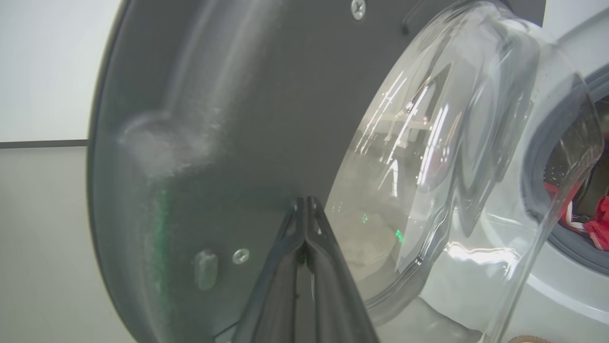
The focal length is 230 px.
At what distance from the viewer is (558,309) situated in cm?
39.3

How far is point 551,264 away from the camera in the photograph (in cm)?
39.1

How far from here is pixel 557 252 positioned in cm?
38.2

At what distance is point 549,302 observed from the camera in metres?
0.400

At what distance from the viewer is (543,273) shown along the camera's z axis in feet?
1.313
